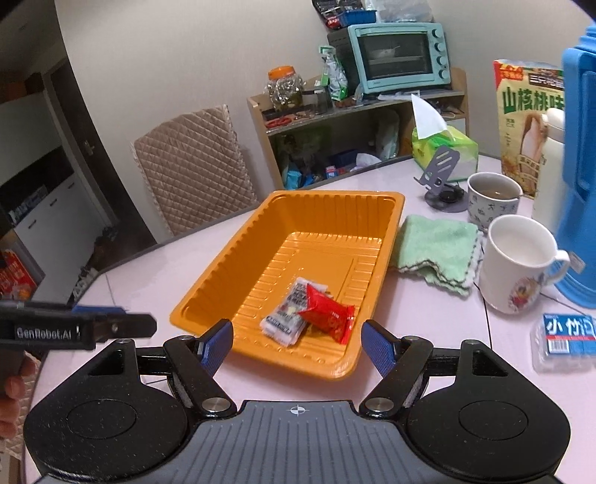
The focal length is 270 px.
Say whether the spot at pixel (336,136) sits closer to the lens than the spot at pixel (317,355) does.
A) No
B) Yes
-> A
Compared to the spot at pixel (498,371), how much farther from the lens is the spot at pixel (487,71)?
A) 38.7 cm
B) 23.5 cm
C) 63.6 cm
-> C
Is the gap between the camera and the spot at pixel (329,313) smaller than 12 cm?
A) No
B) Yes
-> A
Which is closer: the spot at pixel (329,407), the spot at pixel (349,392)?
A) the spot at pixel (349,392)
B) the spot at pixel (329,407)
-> B
